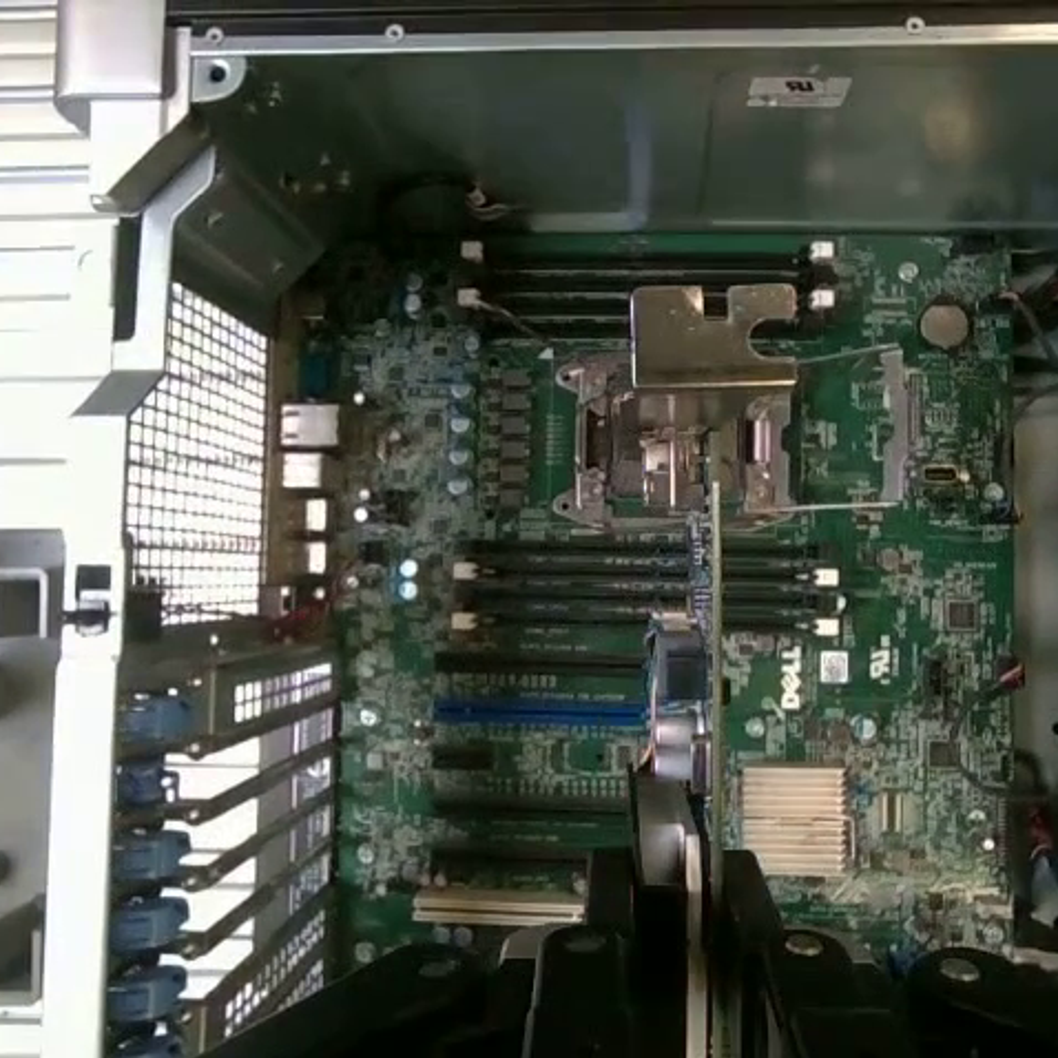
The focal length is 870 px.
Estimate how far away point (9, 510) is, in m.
0.413
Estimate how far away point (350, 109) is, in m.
0.283
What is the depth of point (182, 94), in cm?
23.8
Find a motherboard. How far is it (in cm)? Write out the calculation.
Location: (554, 399)
Endpoints: (334, 599), (1013, 596)
Size in pixels = √((1013 - 334)² + (599 - 596)²) = 679 px
True size ≈ 28.8 cm
Distance = focal length × true size / size in pixels = 870 × 28.8 / 679 = 36.9 cm
